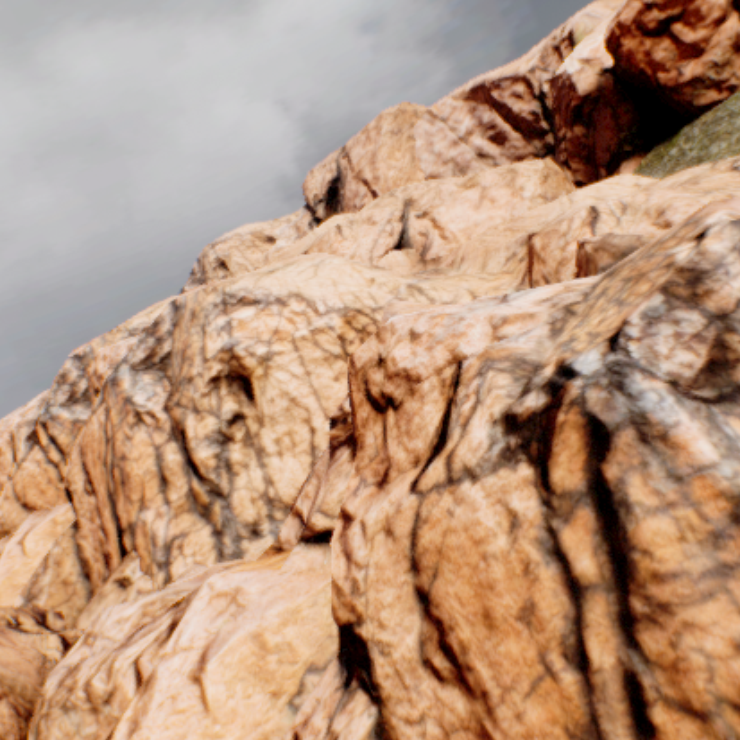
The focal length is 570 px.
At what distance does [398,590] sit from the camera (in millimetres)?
9301

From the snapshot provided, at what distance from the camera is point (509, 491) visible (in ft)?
25.9

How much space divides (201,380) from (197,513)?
5636 millimetres

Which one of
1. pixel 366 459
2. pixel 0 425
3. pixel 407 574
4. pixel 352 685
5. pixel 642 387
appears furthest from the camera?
pixel 0 425

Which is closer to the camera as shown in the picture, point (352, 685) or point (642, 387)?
point (642, 387)

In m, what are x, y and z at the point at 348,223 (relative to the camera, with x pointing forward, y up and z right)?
(44.60, 11.75, -1.60)

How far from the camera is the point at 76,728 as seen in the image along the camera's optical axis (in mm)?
15058

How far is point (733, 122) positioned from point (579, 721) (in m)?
39.7

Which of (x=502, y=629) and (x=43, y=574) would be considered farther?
(x=43, y=574)

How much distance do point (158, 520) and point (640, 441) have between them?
2377 centimetres

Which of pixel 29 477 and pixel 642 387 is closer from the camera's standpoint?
pixel 642 387

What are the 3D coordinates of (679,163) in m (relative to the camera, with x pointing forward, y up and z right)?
(36.27, 13.95, 20.97)

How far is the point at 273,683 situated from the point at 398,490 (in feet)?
19.0

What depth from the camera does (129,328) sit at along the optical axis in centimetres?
4205

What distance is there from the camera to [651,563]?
6.06 meters

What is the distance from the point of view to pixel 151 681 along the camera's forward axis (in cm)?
1399

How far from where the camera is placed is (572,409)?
7.05 m

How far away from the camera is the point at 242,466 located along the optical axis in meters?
25.4

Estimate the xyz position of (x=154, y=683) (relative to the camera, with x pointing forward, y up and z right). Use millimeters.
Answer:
(13832, -6881, -4717)

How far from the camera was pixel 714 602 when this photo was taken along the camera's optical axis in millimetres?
5584

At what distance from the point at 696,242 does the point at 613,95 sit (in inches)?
1915

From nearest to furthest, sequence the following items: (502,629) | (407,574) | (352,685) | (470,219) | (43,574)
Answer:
(502,629) < (407,574) < (352,685) < (43,574) < (470,219)

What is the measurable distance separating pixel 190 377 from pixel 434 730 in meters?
20.5
